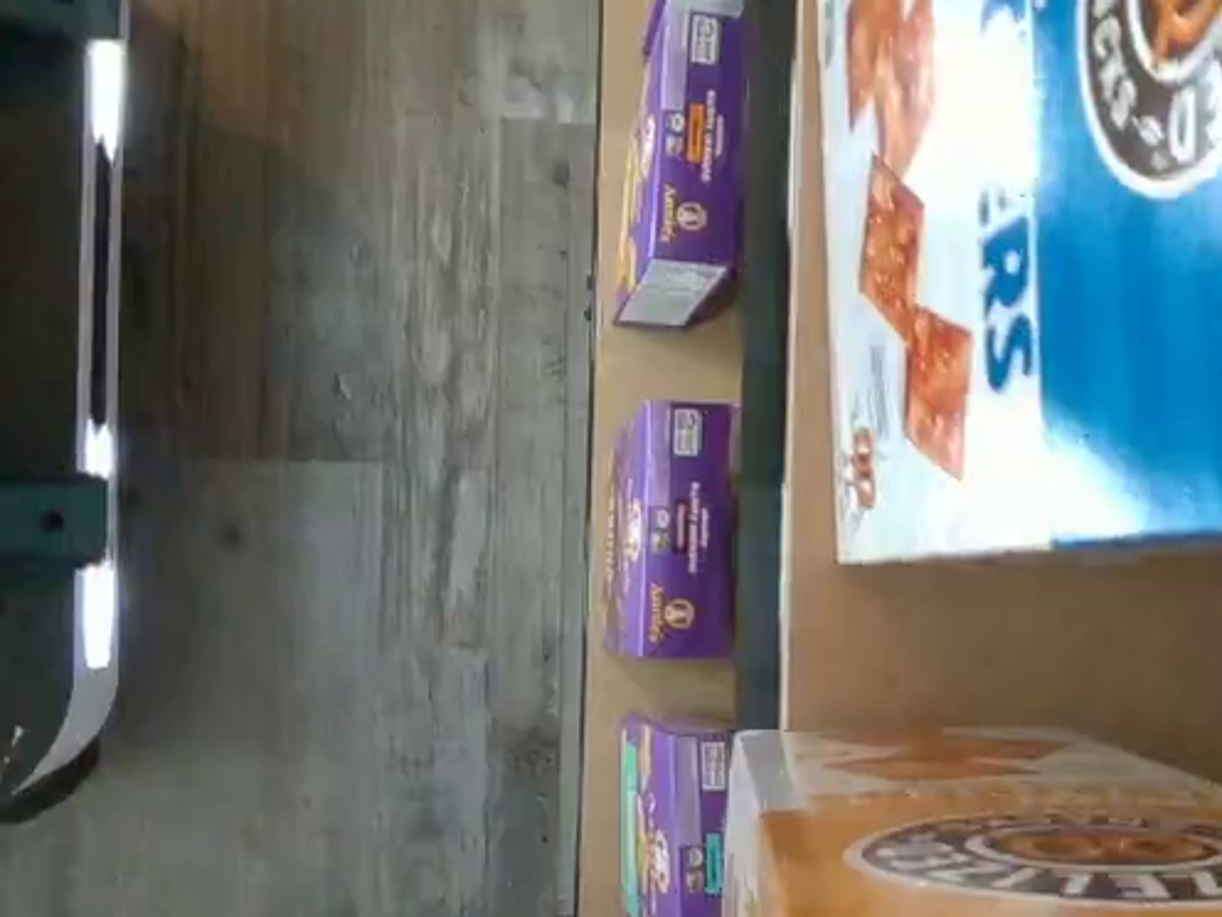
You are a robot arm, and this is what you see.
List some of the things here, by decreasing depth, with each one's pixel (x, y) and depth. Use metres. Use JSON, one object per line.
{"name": "purple snack box", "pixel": [681, 223], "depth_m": 0.806}
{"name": "purple snack box", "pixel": [671, 506], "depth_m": 0.795}

